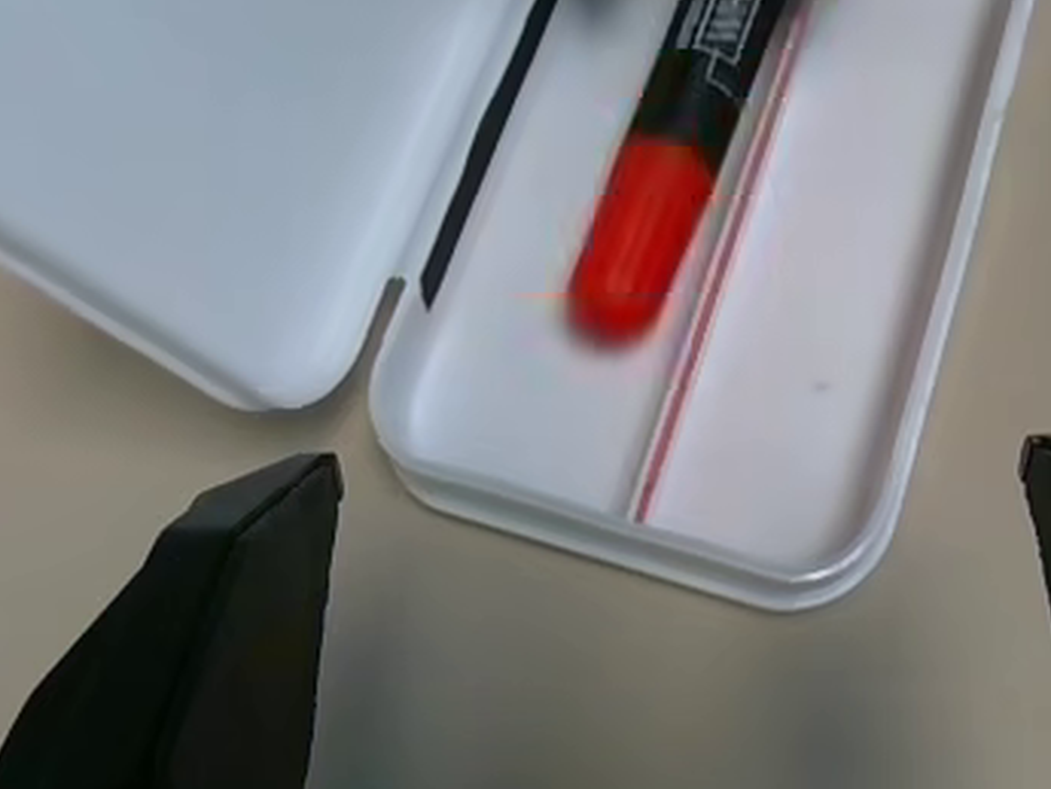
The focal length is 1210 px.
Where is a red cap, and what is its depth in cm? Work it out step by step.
Location: (659, 187)
Edges: (599, 339), (677, 144)
Size in pixels = √((677 - 599)² + (339 - 144)²) = 210 px
Physical size ≈ 3.5 cm
Distance from the camera = focal length · physical size / size in pixels = 1210 · 3.5 / 210 = 20.2 cm
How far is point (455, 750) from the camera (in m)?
0.185
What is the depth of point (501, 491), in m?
0.192
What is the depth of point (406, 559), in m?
0.196
